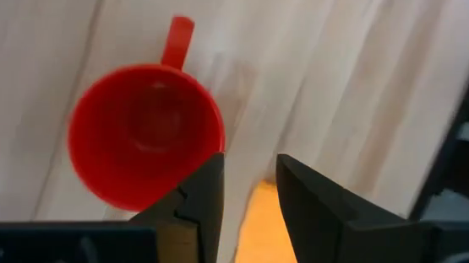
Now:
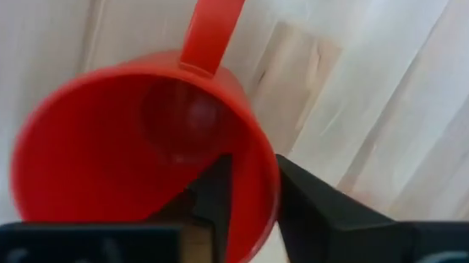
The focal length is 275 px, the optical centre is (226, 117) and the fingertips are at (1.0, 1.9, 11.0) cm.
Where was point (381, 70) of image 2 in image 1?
[286, 78]
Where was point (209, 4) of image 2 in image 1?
[172, 39]
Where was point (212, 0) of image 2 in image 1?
[174, 37]
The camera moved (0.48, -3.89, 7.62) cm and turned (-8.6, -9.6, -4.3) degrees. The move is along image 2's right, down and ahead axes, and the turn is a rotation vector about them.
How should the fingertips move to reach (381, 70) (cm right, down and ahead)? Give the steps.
Same point in image 1: (286, 78)
Lens distortion: small
Without the rotation = (286, 78) rotated by (8.6, 9.6, 4.3) degrees = (344, 38)
Shift in x = 344 - 381 = -37 px
Pixels from centre = 344 - 226 = 118 px
Depth = (focal length * move right - pixels from centre * move ahead) / shift = (275 * 0.48 - 118 * 7.62) / (-37) = (132 - 899.16) / (-37) = -767.16 / (-37) = 20.7 cm
Right of the camera = (x - centre x) * depth / focal length = (381 - 226) * 20.7 / 275 = 11.7 cm
Down from the camera = (y - centre y) * depth / focal length = (70 - 117) * 20.7 / 275 = -3.5 cm
From the fingertips = (right, down, depth) - fingertips = (11.7, -3.5, 20.7) - (1.0, 1.9, 11.0) = (10.7, -5.4, 9.7) cm
Is that point where the fingertips would close? no
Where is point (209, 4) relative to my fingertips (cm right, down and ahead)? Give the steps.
Same point in image 1: (172, 39)
Lens distortion: small
Without the rotation = (172, 39) rotated by (8.6, 9.6, 4.3) degrees = (225, -8)
Shift in x = 225 - 209 = 16 px
Pixels from centre = 225 - 226 = -1 px
Depth = (focal length * move right - pixels from centre * move ahead) / shift = (275 * 0.48 - (-1) * 7.62) / 16 = (132 - (-7.62)) / 16 = 139.62 / 16 = 8.7 cm
Right of the camera = (x - centre x) * depth / focal length = (209 - 226) * 8.7 / 275 = -0.5 cm
Down from the camera = (y - centre y) * depth / focal length = (4 - 117) * 8.7 / 275 = -3.6 cm
From the fingertips = (right, down, depth) - fingertips = (-0.5, -3.6, 8.7) - (1.0, 1.9, 11.0) = (-1.5, -5.5, -2.3) cm
Is that point where the fingertips would close? no
